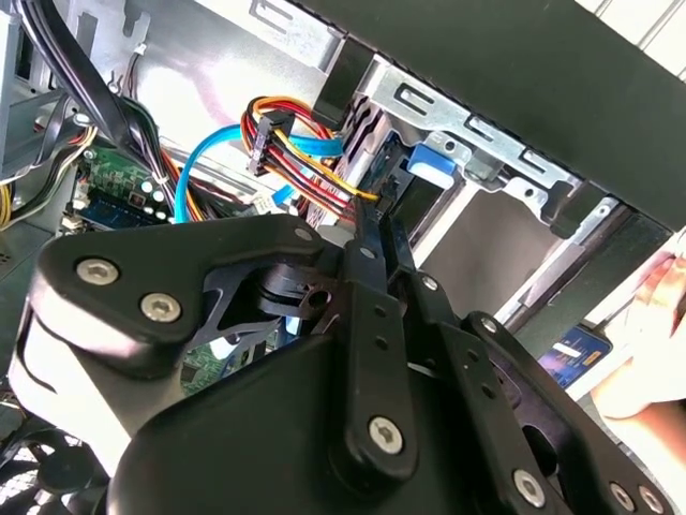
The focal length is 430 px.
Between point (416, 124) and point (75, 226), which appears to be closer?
point (416, 124)

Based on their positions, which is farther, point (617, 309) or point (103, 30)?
point (617, 309)

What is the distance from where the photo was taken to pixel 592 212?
149 mm

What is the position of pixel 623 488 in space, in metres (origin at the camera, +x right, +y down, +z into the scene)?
(0.053, 0.044, 0.079)

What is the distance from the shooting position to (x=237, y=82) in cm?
28.3

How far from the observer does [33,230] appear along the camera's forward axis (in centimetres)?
32.8

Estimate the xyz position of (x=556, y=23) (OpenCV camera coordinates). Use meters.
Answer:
(0.058, -0.062, 0.113)

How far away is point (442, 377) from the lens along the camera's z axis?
0.297 feet

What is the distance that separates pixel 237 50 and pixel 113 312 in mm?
251

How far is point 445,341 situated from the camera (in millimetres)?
95

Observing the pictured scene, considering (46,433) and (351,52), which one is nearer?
(351,52)

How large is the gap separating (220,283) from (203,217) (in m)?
0.180

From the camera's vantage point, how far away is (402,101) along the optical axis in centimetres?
12.7

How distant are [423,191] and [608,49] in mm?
70

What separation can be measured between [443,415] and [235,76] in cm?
26.4

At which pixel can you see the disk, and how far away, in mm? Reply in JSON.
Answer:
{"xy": [426, 172], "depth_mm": 146}

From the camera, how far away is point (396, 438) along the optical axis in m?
0.064

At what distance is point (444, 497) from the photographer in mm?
67
